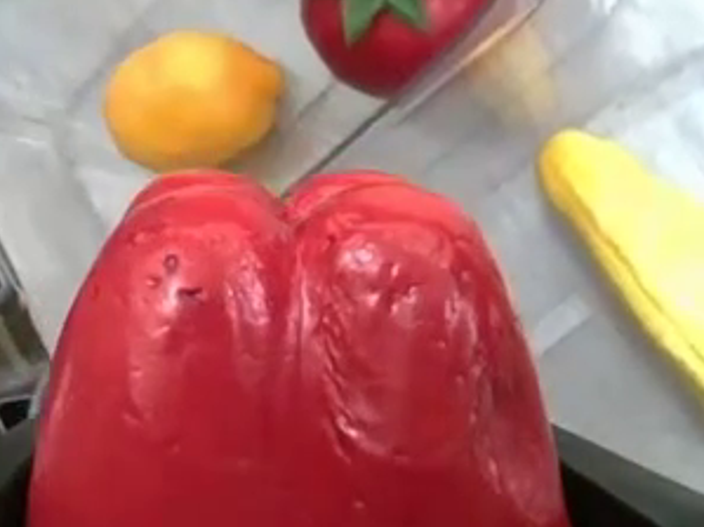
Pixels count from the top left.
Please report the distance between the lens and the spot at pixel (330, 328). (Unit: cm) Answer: Around 8.0 cm.
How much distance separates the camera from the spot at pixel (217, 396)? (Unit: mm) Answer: Close to 77 mm.
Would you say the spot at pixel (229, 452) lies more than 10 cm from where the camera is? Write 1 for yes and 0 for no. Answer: 0
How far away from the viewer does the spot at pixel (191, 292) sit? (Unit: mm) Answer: Its depth is about 80 mm.
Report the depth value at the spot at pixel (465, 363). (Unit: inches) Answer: 3.2 in from the camera.
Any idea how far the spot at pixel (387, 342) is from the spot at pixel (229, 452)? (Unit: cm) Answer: Looks like 2.0 cm.
